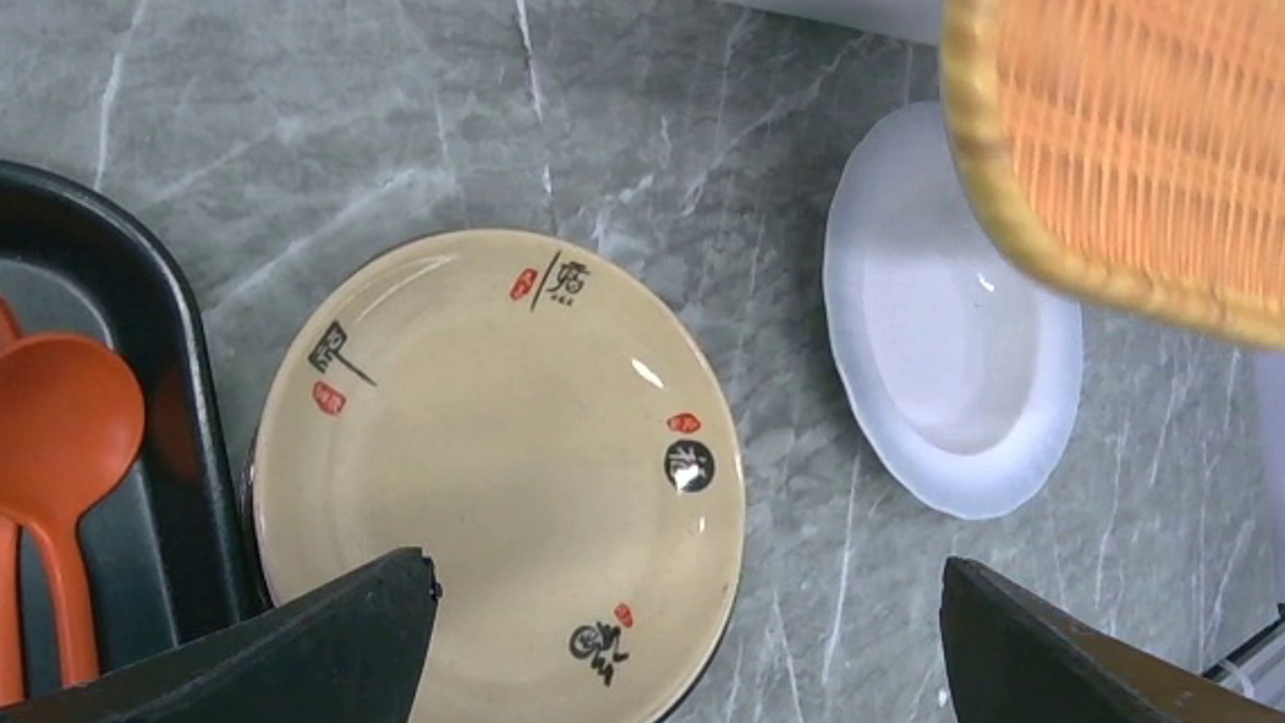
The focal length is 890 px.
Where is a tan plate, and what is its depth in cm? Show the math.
Pixel: (488, 405)
Edges: (333, 297), (683, 695)
Size in pixels = √((683 − 333)² + (695 − 297)²) = 530 px
Real size ≈ 15.4 cm
Distance from the camera = focal length × real size / size in pixels = 890 × 15.4 / 530 = 25.9 cm
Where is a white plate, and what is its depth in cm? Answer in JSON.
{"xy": [960, 355], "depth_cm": 42.8}
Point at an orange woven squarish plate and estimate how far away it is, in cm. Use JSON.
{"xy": [1198, 118], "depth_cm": 20.7}
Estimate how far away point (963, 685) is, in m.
0.133
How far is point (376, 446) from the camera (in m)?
0.240
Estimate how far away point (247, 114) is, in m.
0.244
